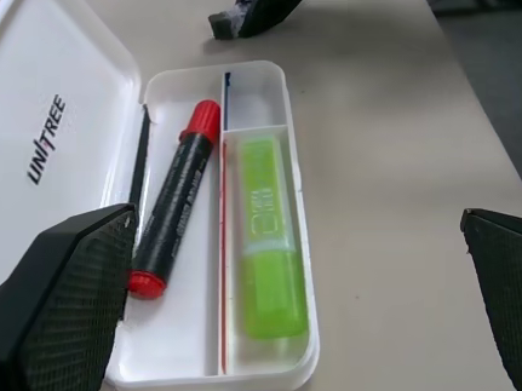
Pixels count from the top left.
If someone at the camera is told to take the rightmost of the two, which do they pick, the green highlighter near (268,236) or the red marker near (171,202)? The green highlighter.
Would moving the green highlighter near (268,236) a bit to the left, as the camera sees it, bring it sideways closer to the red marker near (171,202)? Yes.
